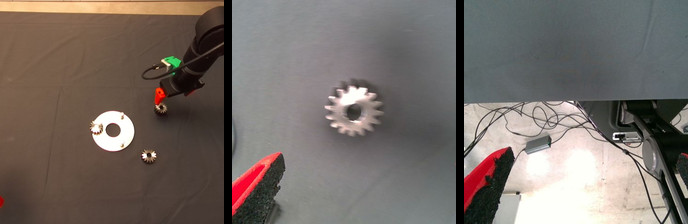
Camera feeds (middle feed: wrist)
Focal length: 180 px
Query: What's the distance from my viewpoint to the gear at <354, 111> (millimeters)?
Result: 148 mm.
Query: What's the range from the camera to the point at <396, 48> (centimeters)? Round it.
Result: It's about 14 cm away.
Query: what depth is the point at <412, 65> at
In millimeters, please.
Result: Maybe 148 mm.
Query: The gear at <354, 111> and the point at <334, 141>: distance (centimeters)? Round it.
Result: Around 5 cm.
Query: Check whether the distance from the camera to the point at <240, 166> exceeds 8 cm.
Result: yes
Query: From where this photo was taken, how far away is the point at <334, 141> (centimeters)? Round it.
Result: About 18 cm from the camera.
